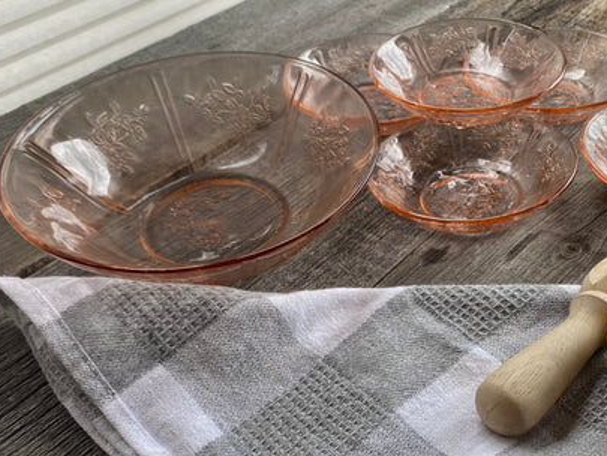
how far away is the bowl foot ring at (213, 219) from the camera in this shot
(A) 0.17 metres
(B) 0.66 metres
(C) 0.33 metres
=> B
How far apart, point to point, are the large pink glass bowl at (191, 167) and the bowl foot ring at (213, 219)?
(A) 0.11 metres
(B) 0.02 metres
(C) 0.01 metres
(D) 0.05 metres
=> D
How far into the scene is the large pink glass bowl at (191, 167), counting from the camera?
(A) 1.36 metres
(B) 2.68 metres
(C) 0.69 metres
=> C
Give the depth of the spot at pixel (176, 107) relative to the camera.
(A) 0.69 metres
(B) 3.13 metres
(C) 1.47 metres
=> A
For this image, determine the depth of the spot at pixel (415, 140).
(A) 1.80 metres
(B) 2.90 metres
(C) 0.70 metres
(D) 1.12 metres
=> C
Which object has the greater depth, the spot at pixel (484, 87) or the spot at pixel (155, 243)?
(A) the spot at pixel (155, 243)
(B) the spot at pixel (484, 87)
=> B
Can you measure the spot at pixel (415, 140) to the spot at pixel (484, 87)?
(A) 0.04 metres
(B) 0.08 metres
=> B
